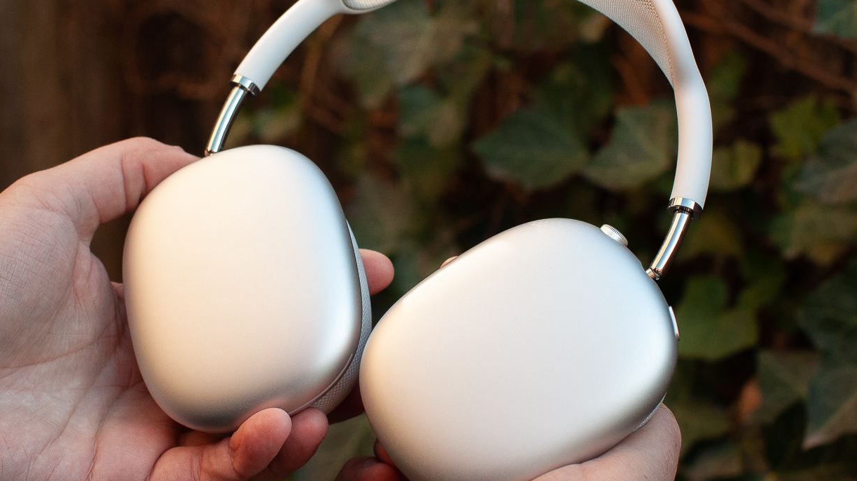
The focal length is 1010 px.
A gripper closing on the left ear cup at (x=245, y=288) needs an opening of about 0.077 meters.
